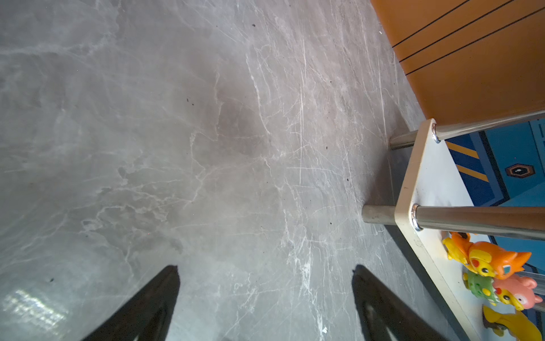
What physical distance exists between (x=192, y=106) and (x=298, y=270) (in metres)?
0.191

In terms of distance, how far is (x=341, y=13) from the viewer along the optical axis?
0.328 meters

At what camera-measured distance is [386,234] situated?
1.023 ft

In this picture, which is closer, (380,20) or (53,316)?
(53,316)

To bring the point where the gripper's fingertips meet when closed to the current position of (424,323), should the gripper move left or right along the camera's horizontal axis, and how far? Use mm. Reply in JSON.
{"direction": "right", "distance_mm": 51}

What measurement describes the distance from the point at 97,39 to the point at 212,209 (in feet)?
0.486

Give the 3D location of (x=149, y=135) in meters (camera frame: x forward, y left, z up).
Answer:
(0.151, 0.092, 0.023)

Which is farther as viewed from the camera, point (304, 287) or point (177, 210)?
point (304, 287)

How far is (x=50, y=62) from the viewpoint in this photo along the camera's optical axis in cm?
12.6

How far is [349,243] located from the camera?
10.25 inches

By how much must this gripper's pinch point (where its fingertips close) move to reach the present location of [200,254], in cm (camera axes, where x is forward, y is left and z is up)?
(6.5, 5.3, -1.8)

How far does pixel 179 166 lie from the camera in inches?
6.29

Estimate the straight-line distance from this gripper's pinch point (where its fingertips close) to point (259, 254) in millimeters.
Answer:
98

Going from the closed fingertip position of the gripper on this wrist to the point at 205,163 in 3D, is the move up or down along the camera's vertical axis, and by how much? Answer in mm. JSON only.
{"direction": "up", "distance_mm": 54}

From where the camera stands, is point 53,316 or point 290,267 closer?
point 53,316

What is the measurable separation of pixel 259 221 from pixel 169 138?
10.9 cm

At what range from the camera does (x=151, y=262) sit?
5.55 inches

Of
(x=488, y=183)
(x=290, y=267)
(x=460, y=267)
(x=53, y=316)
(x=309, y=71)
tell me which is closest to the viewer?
(x=53, y=316)

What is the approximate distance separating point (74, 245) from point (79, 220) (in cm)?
1.4

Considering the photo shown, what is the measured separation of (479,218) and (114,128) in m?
0.329

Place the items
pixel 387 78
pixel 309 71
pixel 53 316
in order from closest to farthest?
pixel 53 316, pixel 309 71, pixel 387 78

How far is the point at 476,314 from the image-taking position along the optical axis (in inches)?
11.67

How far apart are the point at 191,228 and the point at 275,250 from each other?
0.088 metres

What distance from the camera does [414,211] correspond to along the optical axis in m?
0.228

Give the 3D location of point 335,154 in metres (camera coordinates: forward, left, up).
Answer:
(0.270, -0.099, 0.017)

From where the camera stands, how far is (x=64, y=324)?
114mm

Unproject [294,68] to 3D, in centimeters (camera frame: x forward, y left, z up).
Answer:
(24.8, -3.7, 12.0)
